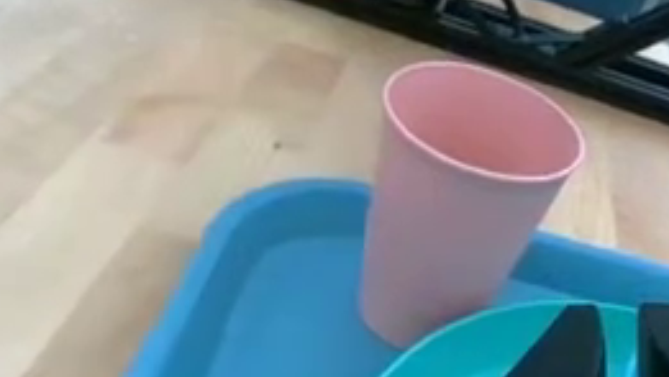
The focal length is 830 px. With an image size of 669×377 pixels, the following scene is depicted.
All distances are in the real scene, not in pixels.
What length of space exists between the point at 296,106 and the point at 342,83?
0.160 ft

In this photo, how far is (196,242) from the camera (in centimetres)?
39.5

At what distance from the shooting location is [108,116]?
1.517 feet

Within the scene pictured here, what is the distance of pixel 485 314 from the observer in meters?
0.329

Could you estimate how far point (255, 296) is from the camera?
368mm

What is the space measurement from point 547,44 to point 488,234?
34.8 cm

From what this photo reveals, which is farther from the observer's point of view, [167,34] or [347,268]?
[167,34]

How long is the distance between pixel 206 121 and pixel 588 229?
22.1 centimetres

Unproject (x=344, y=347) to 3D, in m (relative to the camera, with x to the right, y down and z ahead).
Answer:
(0.005, 0.066, 0.353)

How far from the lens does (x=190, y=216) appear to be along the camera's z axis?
41.0 centimetres

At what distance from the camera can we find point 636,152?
0.560 meters

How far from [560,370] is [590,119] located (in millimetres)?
531

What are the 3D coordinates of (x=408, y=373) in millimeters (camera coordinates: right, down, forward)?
(28, 68, 307)

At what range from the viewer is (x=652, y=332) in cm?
8.9

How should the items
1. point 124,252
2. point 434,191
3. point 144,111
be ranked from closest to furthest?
point 434,191 → point 124,252 → point 144,111

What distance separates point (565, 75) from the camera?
1.985 feet

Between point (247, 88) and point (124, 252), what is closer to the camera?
point (124, 252)

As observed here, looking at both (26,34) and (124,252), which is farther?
(26,34)

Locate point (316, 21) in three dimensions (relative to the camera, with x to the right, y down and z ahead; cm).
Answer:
(-1.0, -11.7, 60.5)

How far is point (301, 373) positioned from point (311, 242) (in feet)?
0.261

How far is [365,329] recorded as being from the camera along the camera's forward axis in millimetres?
363

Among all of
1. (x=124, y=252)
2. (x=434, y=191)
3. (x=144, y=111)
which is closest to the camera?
(x=434, y=191)

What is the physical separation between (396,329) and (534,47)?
1.080ft
